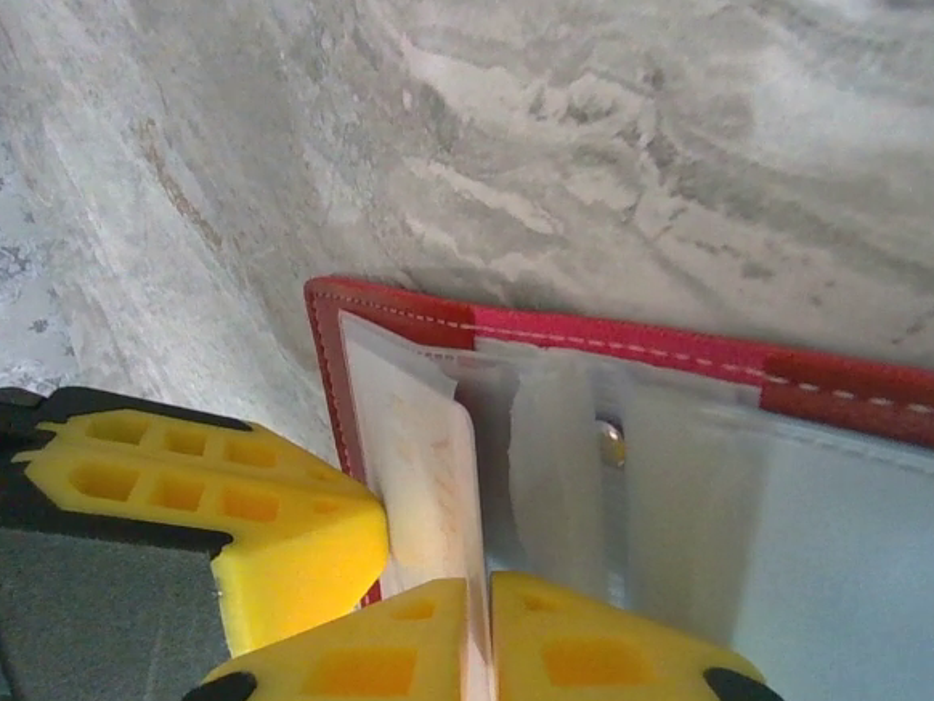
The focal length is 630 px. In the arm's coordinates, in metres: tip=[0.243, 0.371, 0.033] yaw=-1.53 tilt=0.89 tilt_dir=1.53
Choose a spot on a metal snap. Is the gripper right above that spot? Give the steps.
Metal snap: pixel (612, 443)
Where the gripper would land: (526, 574)
Gap right in the image ≈ 0.014 m
Gap up in the image ≈ 0.028 m
Image right, in the arm's axes = (cos(yaw), sin(yaw)) = (cos(-1.53), sin(-1.53)) = (0.041, -0.999)
Image up, in the arm's axes = (-sin(yaw), cos(yaw)) = (0.999, 0.041)
Move = gap right · image right + gap up · image up = 0.014 · (0.041, -0.999) + 0.028 · (0.999, 0.041) = (0.029, -0.013) m
New position = tip + move = (0.243, 0.371) + (0.029, -0.013) = (0.272, 0.358) m
Length of the move = √(0.029² + (-0.013)²) = 0.032 m
Lined up (within 0.02 m)? 0.032 ≥ 0.02, so no
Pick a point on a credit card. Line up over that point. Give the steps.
Credit card: pixel (438, 462)
Where the gripper would land: (526, 574)
Gap right in the image ≈ -0.015 m
Gap up in the image ≈ 0.016 m
Image right, in the arm's axes = (cos(yaw), sin(yaw)) = (cos(-1.53), sin(-1.53)) = (0.041, -0.999)
Image up, in the arm's axes = (-sin(yaw), cos(yaw)) = (0.999, 0.041)
Move = gap right · image right + gap up · image up = -0.015 · (0.041, -0.999) + 0.016 · (0.999, 0.041) = (0.015, 0.016) m
New position = tip + move = (0.243, 0.371) + (0.015, 0.016) = (0.258, 0.387) m
Length of the move = √(0.015² + 0.016²) = 0.022 m
Lined up to begin with (within 0.02 m)? 0.022 ≥ 0.02, so no
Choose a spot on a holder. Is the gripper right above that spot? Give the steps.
Holder: pixel (390, 310)
Where the gripper would land: (526, 574)
Gap right in the image ≈ -0.037 m
Gap up in the image ≈ 0.036 m
Image right, in the arm's axes = (cos(yaw), sin(yaw)) = (cos(-1.53), sin(-1.53)) = (0.041, -0.999)
Image up, in the arm's axes = (-sin(yaw), cos(yaw)) = (0.999, 0.041)
Move = gap right · image right + gap up · image up = -0.037 · (0.041, -0.999) + 0.036 · (0.999, 0.041) = (0.034, 0.038) m
New position = tip + move = (0.243, 0.371) + (0.034, 0.038) = (0.277, 0.409) m
Length of the move = √(0.034² + 0.038²) = 0.051 m
Lined up (within 0.02 m)? 0.051 ≥ 0.02, so no
